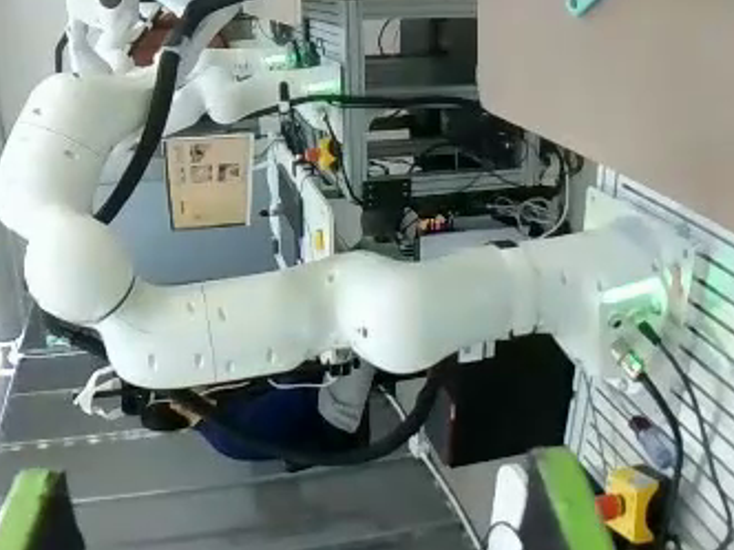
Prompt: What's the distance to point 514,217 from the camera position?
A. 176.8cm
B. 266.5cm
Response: B

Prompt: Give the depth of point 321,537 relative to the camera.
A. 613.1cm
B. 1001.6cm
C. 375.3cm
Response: C

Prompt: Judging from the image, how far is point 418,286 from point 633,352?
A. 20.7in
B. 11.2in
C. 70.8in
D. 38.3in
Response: B

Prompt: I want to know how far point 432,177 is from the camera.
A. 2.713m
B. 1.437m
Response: A

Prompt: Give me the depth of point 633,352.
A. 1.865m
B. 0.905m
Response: B

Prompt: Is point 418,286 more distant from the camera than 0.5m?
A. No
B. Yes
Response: B

